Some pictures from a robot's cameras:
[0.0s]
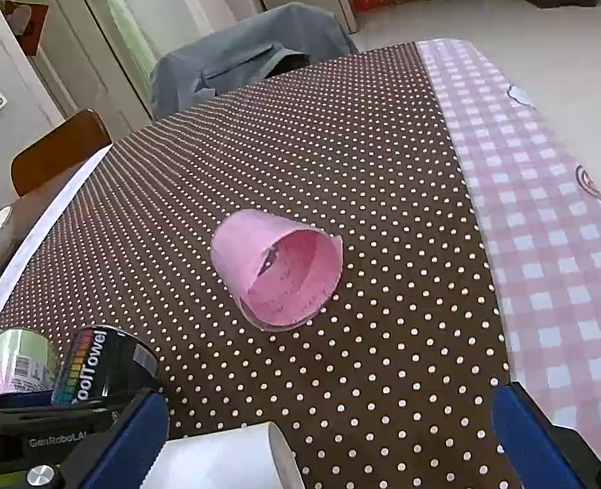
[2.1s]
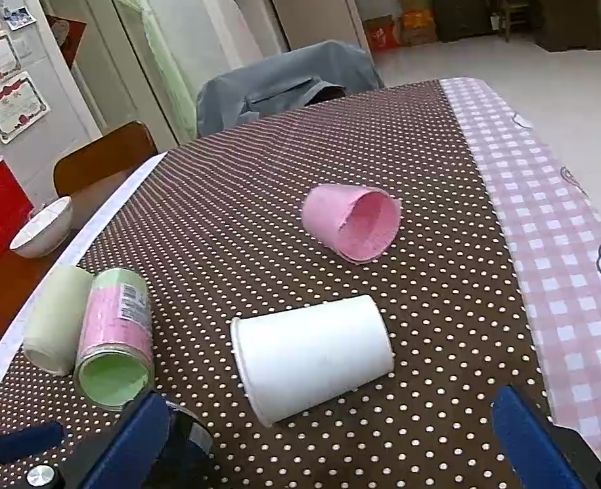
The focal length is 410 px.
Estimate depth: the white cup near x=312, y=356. Roughly 224 mm.
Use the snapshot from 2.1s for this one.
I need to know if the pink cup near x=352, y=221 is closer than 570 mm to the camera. Yes.
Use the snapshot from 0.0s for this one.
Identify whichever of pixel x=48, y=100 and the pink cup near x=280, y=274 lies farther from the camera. Pixel x=48, y=100.
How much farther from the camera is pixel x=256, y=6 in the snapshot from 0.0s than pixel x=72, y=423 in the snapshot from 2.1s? 2767 mm.
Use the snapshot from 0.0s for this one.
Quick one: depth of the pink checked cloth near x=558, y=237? Roughly 221 mm.
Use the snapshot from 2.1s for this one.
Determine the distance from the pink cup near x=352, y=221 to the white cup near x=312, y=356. Roughly 146 mm.
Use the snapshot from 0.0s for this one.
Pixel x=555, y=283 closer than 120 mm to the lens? No.
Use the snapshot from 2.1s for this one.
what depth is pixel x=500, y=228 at Roughly 318 mm.
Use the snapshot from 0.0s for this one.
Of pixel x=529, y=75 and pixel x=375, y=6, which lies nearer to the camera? Pixel x=529, y=75.
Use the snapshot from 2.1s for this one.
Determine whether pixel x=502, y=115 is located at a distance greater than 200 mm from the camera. Yes.
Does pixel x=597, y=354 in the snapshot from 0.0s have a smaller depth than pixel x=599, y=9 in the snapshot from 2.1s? Yes.
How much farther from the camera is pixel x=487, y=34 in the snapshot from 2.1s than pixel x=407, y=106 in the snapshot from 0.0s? 3411 mm.
